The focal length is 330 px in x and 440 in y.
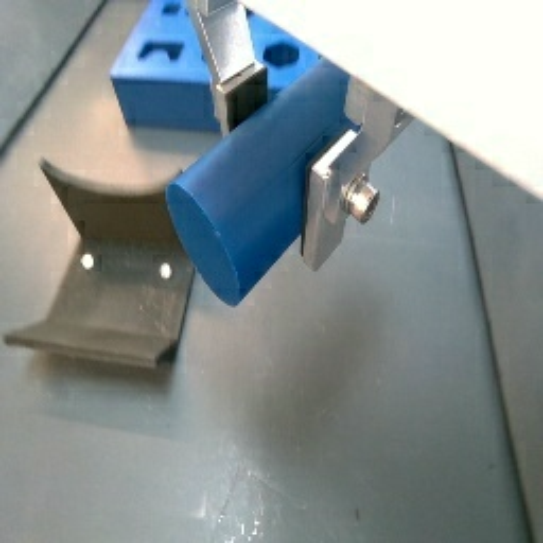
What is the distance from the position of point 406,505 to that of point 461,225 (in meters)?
0.20

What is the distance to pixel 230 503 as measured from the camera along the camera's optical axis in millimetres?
222

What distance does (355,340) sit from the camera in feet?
0.88

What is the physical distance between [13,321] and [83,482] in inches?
5.42

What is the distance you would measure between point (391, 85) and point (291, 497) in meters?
0.21

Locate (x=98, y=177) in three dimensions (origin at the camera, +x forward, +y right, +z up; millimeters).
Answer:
(368, -186, 79)

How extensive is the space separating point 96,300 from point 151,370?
73 millimetres

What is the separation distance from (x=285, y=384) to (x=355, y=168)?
0.17 meters

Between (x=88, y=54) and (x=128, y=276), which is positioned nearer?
(x=128, y=276)

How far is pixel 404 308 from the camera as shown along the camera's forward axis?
0.28 meters

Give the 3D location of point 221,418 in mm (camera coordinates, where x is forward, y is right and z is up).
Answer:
(246, -33, -83)

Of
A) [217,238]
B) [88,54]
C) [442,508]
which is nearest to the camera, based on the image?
[217,238]

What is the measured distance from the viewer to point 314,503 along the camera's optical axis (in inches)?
8.63

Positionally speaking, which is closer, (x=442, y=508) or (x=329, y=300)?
(x=442, y=508)

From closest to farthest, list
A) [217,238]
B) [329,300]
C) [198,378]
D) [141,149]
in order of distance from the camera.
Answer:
[217,238], [198,378], [329,300], [141,149]

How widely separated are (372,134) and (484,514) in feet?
0.71

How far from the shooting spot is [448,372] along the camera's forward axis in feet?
0.83

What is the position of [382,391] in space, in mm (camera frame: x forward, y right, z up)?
(249, 89, -68)

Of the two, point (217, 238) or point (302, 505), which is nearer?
point (217, 238)

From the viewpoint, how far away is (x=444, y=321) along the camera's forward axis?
0.27 m

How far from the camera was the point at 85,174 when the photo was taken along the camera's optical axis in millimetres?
371

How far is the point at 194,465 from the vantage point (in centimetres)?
23.3

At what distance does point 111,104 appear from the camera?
42.6 centimetres
